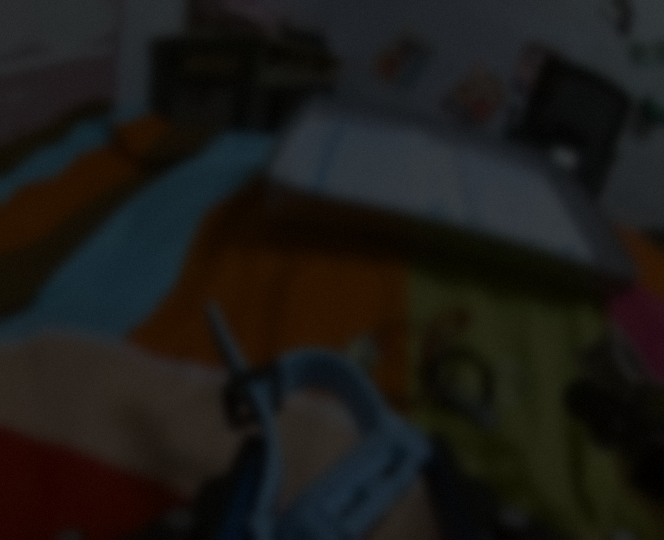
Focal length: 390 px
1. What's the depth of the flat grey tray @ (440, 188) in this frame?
approximately 0.382 metres
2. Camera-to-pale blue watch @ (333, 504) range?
approximately 0.083 metres
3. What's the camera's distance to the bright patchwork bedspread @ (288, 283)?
approximately 0.288 metres
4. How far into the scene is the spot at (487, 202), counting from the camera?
approximately 0.383 metres
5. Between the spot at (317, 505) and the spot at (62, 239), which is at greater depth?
the spot at (62, 239)
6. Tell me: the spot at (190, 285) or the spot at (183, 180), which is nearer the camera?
the spot at (190, 285)
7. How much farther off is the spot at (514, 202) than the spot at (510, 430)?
approximately 0.164 metres
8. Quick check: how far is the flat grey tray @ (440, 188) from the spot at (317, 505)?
approximately 0.351 metres
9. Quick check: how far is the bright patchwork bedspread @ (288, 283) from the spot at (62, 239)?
approximately 0.378 metres
